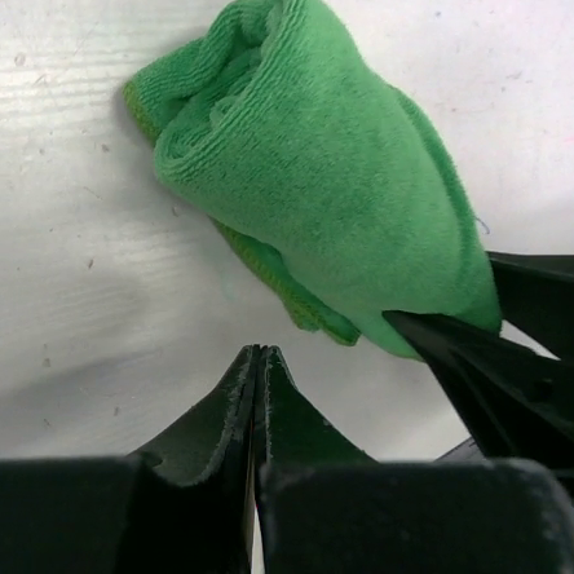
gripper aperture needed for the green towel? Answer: around 3.4 in
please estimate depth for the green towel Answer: around 5.6 in
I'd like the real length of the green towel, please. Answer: around 4.9 in
